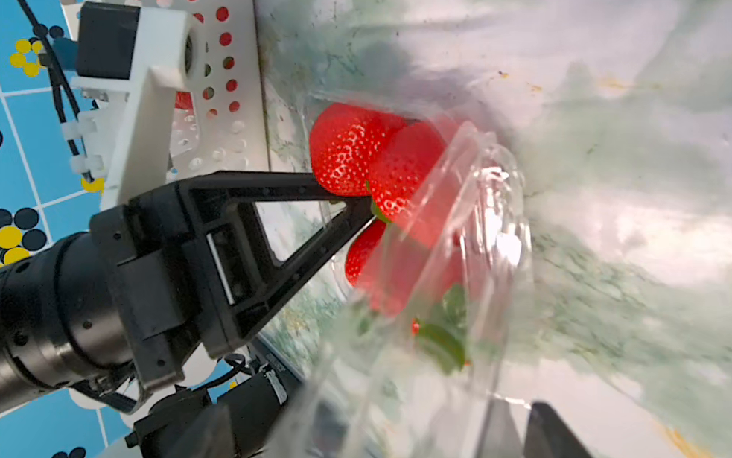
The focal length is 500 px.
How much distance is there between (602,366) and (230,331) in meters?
0.131

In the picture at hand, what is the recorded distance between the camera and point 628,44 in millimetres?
114

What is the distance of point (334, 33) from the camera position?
0.684 ft

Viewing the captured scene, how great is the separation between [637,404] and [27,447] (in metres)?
0.820

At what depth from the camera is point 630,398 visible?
0.154 meters

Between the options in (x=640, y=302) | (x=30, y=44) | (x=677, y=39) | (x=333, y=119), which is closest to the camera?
(x=677, y=39)

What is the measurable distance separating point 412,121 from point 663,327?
99 mm

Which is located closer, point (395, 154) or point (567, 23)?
point (567, 23)

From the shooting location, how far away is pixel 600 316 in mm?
152

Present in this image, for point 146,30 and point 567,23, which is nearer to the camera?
point 567,23

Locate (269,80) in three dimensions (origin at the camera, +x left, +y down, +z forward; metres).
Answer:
(0.055, -0.081, 0.277)

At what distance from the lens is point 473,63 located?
0.502ft

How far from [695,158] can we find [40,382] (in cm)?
24.9

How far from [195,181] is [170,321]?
0.164 ft

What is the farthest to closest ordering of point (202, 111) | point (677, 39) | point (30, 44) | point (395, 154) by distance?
point (30, 44) → point (202, 111) → point (395, 154) → point (677, 39)

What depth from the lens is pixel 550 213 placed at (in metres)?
0.152

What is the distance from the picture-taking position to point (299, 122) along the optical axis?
26.8 centimetres

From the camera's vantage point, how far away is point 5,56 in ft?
2.023

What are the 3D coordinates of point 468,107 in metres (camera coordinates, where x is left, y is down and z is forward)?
(-0.034, -0.038, 0.162)

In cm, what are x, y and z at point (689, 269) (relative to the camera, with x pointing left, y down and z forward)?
(-7.8, 0.8, 12.5)

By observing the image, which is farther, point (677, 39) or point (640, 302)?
point (640, 302)

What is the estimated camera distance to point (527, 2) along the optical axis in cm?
13.0

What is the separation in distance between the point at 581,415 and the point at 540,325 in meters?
0.029
